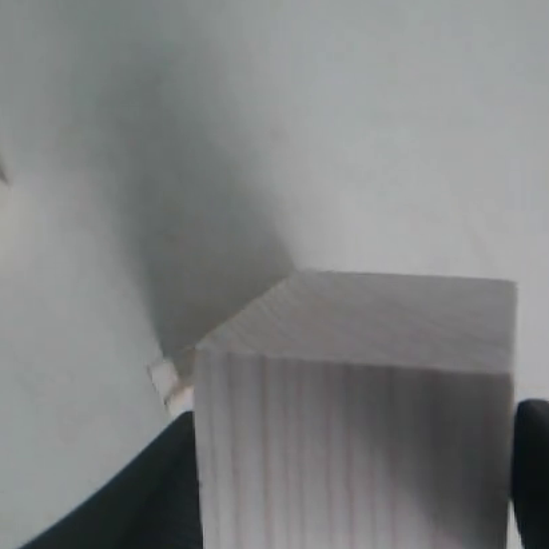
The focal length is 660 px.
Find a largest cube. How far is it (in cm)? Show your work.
Location: (353, 394)
Edge pixels: (198, 445), (509, 445)
Span in the image = 509 − 198 = 311 px
Actual span ≈ 4.8 cm
Distance from the camera = focal length × actual span ÷ span in the image = 660 × 4.8 ÷ 311 = 10.2 cm
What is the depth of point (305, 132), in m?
0.350
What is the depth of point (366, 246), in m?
0.352
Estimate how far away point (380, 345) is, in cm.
10.9
